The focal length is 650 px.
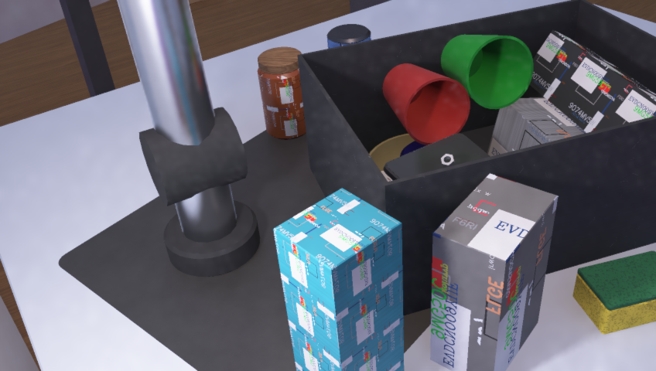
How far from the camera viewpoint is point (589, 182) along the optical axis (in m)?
0.644

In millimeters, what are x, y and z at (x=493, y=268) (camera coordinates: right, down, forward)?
(129, 65, 509)

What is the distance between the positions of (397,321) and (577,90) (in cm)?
40.6

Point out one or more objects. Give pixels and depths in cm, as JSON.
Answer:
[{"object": "cup", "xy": [490, 67], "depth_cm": 82.5}, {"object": "sponge", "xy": [619, 292], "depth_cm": 62.1}, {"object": "jar", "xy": [281, 93], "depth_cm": 91.9}, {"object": "box", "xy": [490, 274], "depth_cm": 51.4}]

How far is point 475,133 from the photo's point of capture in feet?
3.083

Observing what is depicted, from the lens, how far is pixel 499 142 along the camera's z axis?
2.705 feet

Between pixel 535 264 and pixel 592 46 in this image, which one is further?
pixel 592 46

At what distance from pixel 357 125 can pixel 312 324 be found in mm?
423

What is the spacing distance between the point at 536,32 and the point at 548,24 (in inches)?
0.78

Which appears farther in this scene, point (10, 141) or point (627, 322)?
point (10, 141)

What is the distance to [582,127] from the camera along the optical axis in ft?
2.479

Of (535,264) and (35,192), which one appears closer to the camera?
(535,264)

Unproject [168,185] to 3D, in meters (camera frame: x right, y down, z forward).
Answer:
(-0.162, 0.000, 0.661)

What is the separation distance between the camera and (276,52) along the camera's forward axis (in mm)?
933

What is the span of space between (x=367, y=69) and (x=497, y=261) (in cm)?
40.6

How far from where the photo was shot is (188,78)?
636 mm

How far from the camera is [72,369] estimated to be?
0.649 meters

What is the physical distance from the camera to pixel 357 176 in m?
0.655
